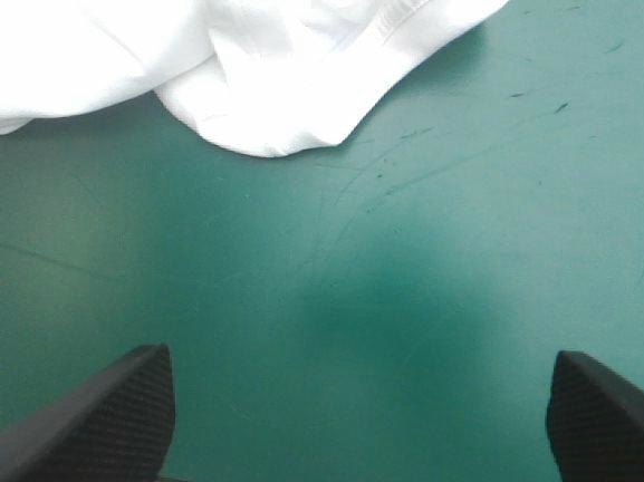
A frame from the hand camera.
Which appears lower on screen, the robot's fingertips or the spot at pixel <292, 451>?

In the photo, the spot at pixel <292, 451> appears lower than the robot's fingertips.

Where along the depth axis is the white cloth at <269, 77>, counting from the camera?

About 0.230m from the camera.

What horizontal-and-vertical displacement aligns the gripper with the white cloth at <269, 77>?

Go 0.038m left and 0.056m up.

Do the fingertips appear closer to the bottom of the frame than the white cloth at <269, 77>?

Yes.

